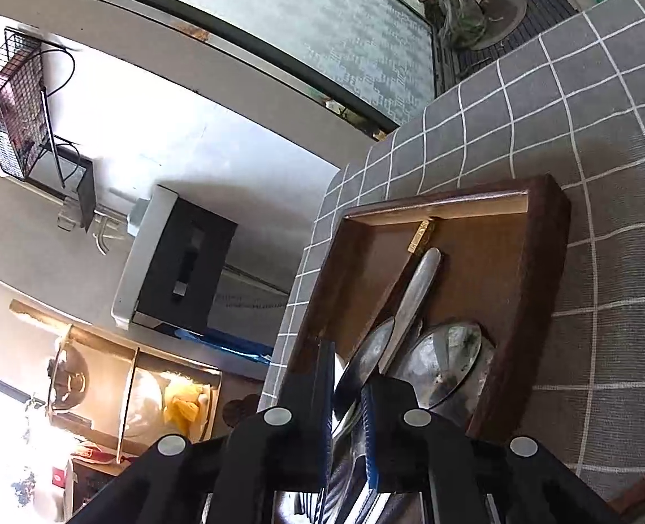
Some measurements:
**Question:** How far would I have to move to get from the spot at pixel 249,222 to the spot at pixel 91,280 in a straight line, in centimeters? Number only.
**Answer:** 61.5

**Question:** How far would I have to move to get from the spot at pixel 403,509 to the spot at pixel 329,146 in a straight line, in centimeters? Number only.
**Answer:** 62.7

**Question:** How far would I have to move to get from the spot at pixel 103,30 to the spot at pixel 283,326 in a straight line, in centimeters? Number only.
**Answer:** 62.2

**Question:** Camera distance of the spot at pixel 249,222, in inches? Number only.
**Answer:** 36.5

